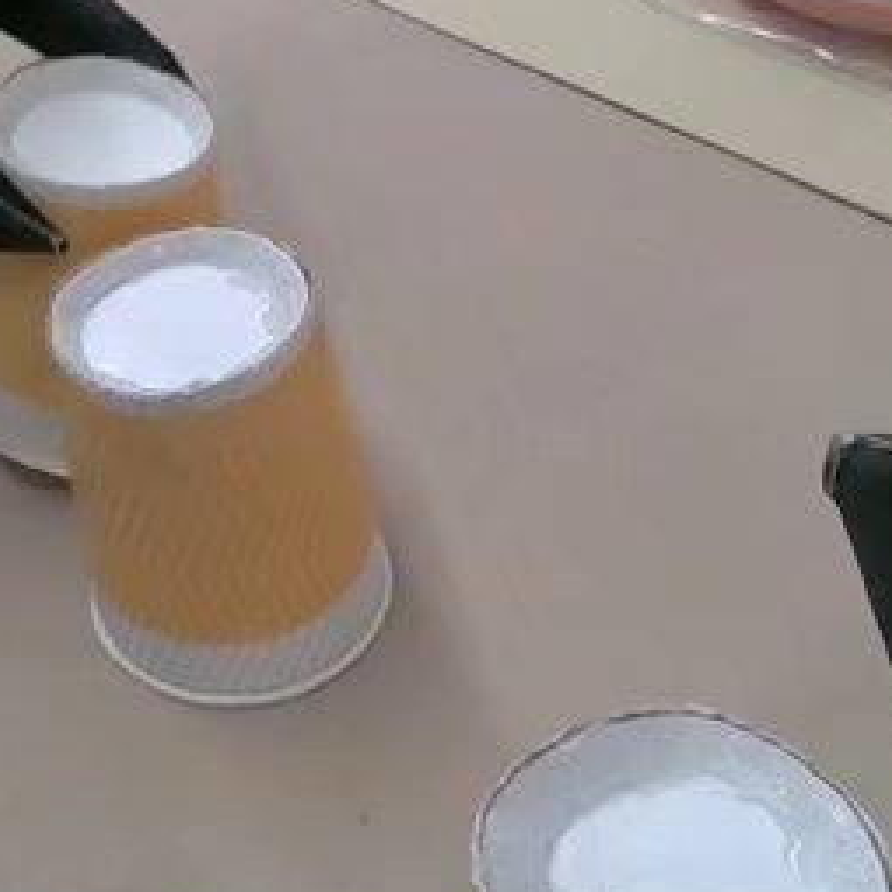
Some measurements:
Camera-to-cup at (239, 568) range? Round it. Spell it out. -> twenty-eight centimetres
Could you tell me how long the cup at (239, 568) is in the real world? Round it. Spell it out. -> ten centimetres
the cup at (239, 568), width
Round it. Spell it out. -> six centimetres
